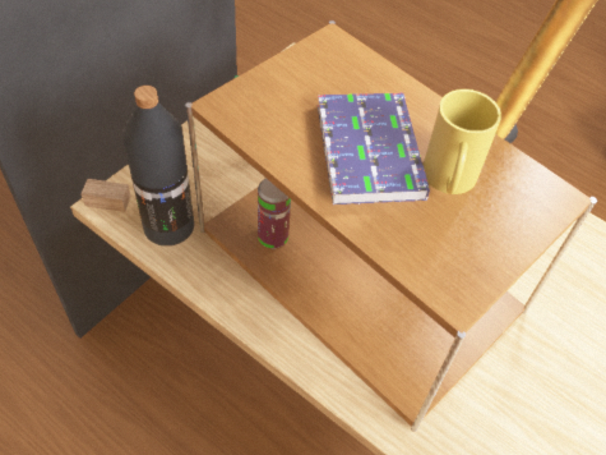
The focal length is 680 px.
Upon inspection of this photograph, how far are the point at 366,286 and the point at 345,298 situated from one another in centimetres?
4.3

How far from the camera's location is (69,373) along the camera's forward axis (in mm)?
1806

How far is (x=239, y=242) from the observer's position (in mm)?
1171

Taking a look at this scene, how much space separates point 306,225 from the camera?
1198mm

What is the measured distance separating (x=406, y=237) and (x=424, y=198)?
0.067 meters

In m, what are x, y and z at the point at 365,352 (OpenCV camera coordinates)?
(0.097, 0.193, 1.061)

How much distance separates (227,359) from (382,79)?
106.3cm

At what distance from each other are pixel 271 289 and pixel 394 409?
27.2 cm

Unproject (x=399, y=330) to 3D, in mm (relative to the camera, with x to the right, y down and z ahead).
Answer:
(154, 163, 1086)

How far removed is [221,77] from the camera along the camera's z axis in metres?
1.708

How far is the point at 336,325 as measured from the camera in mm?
1086

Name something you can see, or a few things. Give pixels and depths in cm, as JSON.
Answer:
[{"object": "can", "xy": [272, 215], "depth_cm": 108.7}, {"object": "mug", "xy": [461, 142], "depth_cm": 81.1}, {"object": "bottle", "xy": [158, 170], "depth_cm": 102.2}, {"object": "block", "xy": [106, 194], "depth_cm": 119.4}]

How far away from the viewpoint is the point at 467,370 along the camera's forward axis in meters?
1.051

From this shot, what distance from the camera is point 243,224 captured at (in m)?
1.193

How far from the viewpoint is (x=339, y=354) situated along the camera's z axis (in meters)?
1.059
